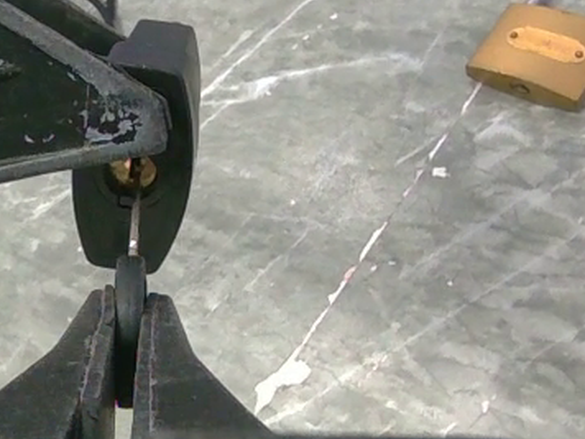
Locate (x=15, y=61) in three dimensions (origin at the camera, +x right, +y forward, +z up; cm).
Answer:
(-6.1, 15.0, 3.5)

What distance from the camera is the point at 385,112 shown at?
0.407 m

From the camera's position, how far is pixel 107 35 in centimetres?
20.6

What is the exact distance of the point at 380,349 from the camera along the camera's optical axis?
0.349m

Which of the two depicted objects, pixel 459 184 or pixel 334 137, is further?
pixel 334 137

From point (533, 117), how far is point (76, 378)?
1.095ft

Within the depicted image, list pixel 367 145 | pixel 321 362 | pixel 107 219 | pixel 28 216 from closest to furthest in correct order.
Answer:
pixel 107 219, pixel 321 362, pixel 367 145, pixel 28 216

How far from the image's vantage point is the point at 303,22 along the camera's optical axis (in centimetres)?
45.2

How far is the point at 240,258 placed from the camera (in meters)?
0.388

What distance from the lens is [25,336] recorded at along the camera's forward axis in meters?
0.401

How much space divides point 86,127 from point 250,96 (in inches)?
11.28

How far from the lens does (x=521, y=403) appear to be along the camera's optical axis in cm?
32.4

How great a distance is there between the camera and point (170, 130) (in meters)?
0.163

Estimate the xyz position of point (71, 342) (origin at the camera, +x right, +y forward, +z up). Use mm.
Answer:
(-35, 108, -19)

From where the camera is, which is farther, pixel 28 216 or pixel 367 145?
pixel 28 216

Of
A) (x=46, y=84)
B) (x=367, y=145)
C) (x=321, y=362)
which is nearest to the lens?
(x=46, y=84)

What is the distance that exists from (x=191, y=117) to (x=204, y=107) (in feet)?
0.919

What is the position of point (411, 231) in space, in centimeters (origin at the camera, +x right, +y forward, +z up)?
(5.7, 37.1, -0.6)

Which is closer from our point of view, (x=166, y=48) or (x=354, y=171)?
(x=166, y=48)

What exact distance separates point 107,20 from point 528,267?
0.322m

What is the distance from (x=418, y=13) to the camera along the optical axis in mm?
430

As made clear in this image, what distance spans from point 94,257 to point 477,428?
0.208 meters

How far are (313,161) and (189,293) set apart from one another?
0.327 ft
